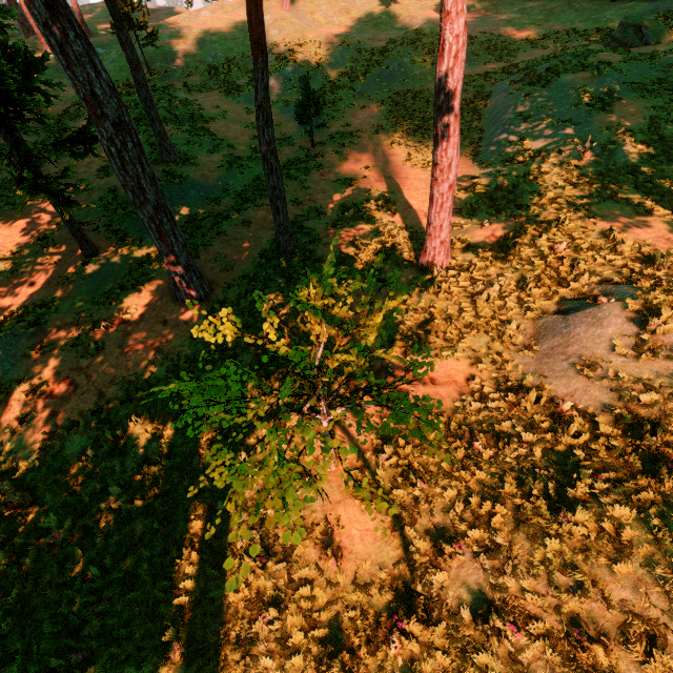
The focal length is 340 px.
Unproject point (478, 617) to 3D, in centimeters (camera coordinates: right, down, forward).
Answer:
(233, 460, 550)

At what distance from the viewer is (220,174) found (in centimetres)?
1802

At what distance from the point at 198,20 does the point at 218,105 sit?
22.4m

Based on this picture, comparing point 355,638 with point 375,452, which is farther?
point 375,452

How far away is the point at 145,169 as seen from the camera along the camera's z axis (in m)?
9.24

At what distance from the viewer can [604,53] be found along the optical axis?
17812 millimetres

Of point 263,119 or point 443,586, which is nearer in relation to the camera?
point 443,586

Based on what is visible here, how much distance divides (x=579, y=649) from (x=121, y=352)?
12.6 m

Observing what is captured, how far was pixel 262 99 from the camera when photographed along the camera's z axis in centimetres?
1012

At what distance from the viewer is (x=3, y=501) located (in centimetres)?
759

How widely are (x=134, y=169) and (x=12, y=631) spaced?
1035 centimetres

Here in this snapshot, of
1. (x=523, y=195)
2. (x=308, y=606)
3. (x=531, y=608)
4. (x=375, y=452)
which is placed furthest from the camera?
(x=523, y=195)

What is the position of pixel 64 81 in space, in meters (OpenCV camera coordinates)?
(-24.44, -22.92, 30.25)

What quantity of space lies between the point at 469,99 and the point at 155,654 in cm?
2802

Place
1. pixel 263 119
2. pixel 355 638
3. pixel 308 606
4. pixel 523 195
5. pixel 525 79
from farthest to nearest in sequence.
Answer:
1. pixel 525 79
2. pixel 523 195
3. pixel 263 119
4. pixel 308 606
5. pixel 355 638

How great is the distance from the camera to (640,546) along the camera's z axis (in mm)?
5051

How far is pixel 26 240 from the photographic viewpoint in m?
14.5

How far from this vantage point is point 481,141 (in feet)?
59.7

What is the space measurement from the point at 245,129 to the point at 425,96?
12.4 metres

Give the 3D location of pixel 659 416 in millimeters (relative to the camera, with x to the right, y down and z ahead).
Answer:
(6329, 1574, 6586)

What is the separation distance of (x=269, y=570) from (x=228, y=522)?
1.35 m

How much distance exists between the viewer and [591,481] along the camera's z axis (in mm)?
6004

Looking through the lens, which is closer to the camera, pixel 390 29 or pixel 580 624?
pixel 580 624
